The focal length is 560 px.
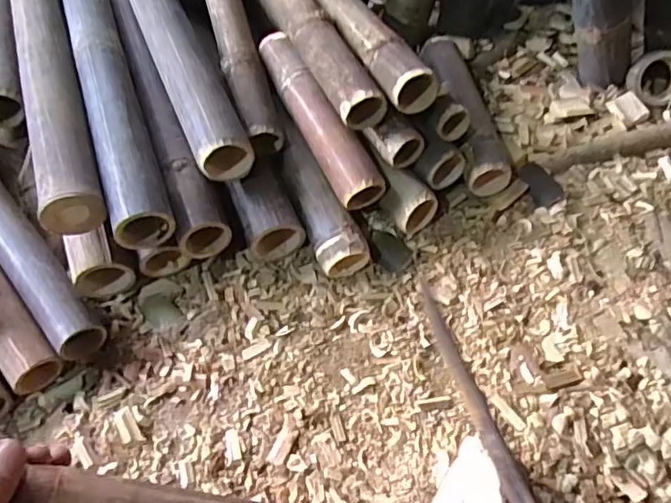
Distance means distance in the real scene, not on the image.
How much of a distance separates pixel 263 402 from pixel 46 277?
0.289 meters

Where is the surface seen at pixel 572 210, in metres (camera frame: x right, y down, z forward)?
(0.301, -0.053, 0.702)

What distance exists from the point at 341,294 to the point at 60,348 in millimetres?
311

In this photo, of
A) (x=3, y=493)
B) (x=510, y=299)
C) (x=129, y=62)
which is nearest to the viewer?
(x=3, y=493)

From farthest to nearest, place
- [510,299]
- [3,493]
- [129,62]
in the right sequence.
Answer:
[129,62]
[510,299]
[3,493]

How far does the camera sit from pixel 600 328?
623 millimetres

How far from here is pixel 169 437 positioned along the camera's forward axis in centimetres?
59.9

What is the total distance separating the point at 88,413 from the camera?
610 mm

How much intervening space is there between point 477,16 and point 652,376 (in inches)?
22.32

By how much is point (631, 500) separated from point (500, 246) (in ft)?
0.995

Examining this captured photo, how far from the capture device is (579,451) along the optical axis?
0.555 metres

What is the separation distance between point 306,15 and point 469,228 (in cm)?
33.2

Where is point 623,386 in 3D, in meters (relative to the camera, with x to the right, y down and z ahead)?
(0.307, 0.144, 0.587)

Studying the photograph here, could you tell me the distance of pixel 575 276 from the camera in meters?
0.653

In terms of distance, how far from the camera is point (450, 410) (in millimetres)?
591

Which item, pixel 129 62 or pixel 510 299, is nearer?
pixel 510 299

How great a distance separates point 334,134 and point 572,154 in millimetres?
318

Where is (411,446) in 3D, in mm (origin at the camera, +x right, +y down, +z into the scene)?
(79, 203, 579)

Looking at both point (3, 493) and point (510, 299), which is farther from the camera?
point (510, 299)

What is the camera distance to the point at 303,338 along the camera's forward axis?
2.107 feet

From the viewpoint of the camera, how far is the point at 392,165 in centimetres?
65.6

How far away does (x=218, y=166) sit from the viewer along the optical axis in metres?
0.630
